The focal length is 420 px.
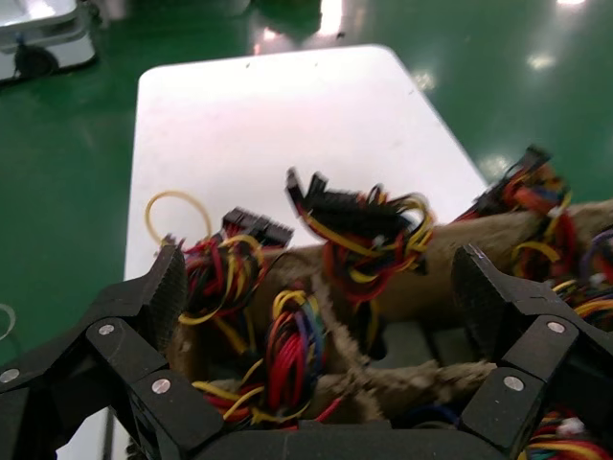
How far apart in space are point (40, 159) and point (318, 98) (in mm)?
1494

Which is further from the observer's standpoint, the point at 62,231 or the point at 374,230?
the point at 62,231

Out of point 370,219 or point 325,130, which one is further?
point 325,130

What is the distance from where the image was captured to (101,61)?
2336 mm

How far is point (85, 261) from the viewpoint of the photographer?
143.3 cm

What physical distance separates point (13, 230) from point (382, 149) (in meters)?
1.444

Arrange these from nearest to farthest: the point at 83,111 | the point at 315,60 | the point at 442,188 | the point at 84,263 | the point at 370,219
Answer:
the point at 370,219, the point at 442,188, the point at 315,60, the point at 84,263, the point at 83,111

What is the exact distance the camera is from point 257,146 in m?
0.773

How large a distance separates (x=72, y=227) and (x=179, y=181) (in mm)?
1061

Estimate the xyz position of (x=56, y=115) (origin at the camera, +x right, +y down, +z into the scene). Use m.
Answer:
(-1.225, -0.562, 1.995)

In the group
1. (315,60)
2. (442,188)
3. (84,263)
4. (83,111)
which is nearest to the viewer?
(442,188)

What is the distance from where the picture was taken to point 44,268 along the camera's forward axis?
1.405 m

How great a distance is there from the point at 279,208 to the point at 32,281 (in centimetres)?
114.6

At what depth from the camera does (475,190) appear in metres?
0.715

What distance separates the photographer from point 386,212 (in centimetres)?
27.2

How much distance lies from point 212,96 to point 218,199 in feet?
1.013

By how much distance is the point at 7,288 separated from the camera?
1346 mm

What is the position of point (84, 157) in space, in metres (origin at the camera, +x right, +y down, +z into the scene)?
(-0.976, -0.318, 1.796)

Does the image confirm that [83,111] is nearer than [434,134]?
No

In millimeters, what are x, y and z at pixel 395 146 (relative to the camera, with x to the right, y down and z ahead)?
(165, -156, 788)

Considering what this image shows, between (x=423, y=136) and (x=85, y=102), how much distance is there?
1907 mm

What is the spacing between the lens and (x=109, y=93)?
2132mm

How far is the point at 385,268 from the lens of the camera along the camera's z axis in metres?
0.287
